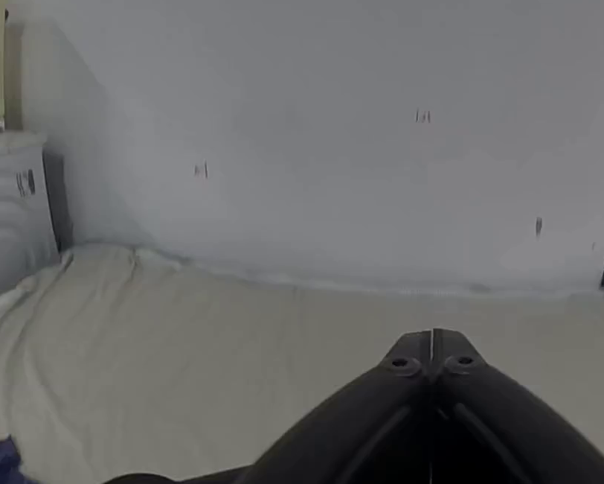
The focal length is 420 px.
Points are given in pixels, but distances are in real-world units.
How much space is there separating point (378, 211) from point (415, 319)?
35.5 centimetres

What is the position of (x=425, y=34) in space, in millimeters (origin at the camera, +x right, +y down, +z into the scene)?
(292, -513, 928)

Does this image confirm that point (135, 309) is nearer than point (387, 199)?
Yes

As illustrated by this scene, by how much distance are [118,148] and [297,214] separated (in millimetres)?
682

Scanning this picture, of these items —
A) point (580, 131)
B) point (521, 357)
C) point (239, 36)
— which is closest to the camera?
point (521, 357)

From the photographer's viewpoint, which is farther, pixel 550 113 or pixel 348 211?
pixel 348 211

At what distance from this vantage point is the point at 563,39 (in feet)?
2.66

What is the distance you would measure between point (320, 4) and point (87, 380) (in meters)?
1.00

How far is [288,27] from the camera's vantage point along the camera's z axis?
3.408ft

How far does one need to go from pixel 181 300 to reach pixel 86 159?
32.39 inches

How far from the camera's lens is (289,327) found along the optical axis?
0.90 m

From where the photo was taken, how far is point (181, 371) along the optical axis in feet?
2.50

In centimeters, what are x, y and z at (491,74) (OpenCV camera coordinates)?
(46.1, -41.0, 91.1)

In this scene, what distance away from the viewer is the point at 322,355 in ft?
2.67

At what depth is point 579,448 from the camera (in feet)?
0.19

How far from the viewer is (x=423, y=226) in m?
1.13

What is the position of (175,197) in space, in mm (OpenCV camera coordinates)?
(-416, -129, 1371)

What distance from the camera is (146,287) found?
102.2cm

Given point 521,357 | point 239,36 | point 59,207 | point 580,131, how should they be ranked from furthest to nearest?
1. point 59,207
2. point 239,36
3. point 580,131
4. point 521,357

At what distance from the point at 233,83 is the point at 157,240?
51.1cm

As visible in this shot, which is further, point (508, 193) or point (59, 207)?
point (59, 207)

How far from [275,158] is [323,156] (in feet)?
0.47

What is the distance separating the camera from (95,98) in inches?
53.32
